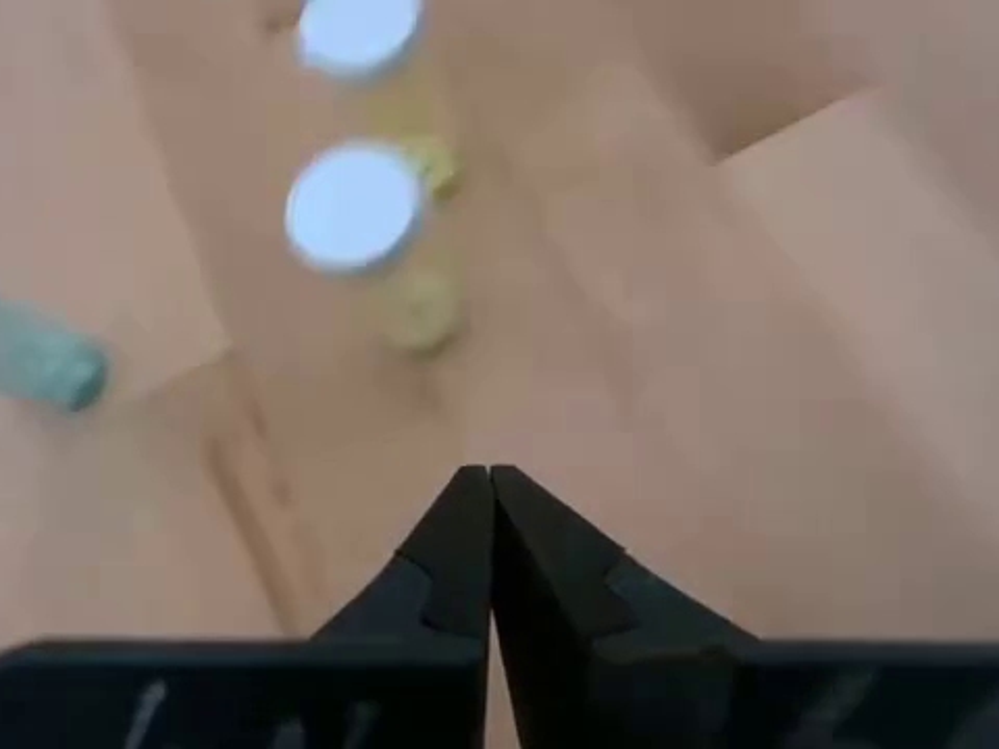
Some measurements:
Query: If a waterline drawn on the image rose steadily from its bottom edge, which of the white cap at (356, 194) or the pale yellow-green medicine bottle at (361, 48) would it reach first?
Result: the white cap
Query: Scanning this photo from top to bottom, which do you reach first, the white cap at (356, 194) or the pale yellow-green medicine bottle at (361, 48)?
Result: the pale yellow-green medicine bottle
